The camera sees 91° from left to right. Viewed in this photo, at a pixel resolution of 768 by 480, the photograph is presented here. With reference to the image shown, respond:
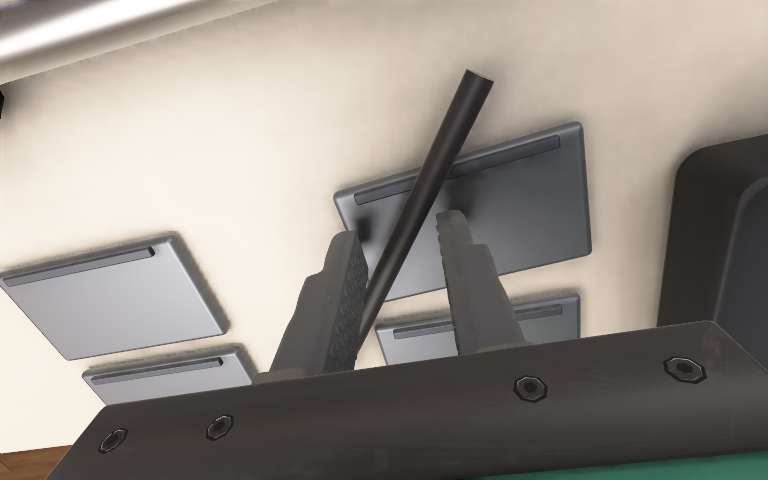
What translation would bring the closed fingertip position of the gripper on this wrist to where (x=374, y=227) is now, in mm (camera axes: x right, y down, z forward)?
(-11, -6, 8)

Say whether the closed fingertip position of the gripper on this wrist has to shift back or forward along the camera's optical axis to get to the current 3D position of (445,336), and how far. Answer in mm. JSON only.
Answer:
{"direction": "forward", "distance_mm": 36}

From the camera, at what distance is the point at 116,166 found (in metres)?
0.159

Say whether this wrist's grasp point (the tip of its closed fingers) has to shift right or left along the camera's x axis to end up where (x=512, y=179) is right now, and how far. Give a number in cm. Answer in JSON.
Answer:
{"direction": "right", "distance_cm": 4.4}

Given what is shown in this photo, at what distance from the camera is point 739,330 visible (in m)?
0.181

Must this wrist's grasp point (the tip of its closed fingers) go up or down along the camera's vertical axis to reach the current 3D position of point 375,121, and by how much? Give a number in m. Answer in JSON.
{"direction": "up", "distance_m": 0.047}

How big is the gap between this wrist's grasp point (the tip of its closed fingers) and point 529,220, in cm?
5.4

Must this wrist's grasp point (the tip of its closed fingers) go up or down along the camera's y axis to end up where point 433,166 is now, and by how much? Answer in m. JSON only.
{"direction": "up", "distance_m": 0.027}

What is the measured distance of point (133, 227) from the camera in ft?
0.567

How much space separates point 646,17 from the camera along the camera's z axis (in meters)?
0.125

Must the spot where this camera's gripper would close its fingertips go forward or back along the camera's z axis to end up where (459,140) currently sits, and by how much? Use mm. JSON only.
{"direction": "back", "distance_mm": 26}

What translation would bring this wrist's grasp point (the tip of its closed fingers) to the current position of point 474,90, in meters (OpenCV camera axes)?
(0.022, -0.048, -0.035)

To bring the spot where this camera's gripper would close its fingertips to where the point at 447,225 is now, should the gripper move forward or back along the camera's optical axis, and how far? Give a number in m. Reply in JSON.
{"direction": "back", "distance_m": 0.020}

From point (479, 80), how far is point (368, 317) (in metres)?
0.106

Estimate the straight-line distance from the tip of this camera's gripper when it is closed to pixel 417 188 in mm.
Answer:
25

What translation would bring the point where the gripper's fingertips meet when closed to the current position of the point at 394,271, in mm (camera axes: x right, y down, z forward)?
(-2, 12, 4)

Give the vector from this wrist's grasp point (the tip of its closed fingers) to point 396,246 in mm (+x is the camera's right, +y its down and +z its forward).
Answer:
(-2, 2, -3)

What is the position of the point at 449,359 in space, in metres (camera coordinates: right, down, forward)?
(0.011, 0.020, 0.064)
